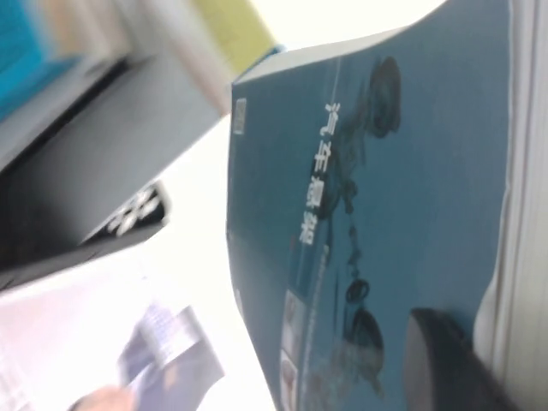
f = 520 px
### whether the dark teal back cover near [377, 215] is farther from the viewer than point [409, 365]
yes

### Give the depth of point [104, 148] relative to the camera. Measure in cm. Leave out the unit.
37.2

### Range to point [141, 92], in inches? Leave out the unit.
13.4

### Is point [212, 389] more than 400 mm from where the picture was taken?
yes

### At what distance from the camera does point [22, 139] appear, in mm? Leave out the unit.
336

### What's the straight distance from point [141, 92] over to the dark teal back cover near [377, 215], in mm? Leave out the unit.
238

